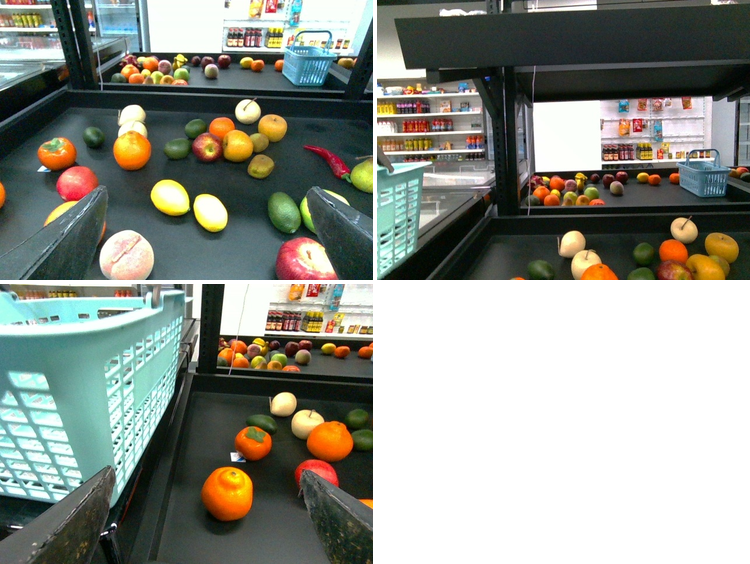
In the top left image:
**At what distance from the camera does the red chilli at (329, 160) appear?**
648 mm

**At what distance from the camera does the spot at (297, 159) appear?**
671 mm

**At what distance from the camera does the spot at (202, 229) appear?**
464 mm

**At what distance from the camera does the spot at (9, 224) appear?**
475 mm

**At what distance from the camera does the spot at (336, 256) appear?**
83 mm

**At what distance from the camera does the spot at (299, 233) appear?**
447 mm

